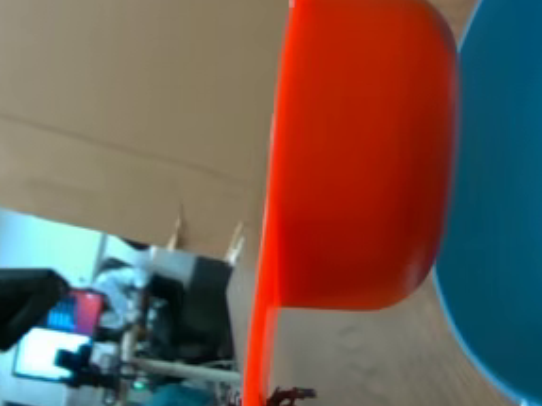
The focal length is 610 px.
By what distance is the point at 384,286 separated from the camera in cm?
10.0

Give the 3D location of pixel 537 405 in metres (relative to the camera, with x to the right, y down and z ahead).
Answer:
(0.067, 0.051, 0.154)

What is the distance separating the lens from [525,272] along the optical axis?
0.720 ft

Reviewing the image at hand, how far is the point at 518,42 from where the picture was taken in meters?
0.235

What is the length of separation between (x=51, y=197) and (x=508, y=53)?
89.2 centimetres

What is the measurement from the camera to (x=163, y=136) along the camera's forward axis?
0.975 meters

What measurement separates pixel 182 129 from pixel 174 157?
50 millimetres

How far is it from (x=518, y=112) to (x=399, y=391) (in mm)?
247

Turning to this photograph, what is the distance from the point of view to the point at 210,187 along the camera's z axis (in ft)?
3.345

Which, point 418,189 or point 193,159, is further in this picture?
point 193,159

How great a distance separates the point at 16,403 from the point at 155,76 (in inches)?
143.17

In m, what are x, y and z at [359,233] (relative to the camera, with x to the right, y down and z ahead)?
(0.014, 0.005, 0.094)

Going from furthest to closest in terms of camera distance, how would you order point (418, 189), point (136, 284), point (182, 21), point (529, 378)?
point (136, 284) → point (182, 21) → point (529, 378) → point (418, 189)

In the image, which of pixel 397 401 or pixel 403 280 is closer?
pixel 403 280

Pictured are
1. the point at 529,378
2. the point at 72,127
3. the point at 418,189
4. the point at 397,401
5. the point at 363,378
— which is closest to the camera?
the point at 418,189

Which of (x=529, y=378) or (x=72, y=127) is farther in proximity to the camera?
(x=72, y=127)

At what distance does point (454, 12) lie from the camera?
47.6 cm

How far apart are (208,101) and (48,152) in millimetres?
268

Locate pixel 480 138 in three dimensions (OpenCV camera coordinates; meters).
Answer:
(0.082, -0.025, 0.241)

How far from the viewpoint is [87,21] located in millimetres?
875

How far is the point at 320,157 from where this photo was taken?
3.62 inches

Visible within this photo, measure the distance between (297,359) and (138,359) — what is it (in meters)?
3.311

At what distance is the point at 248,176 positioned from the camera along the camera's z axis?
101.8cm
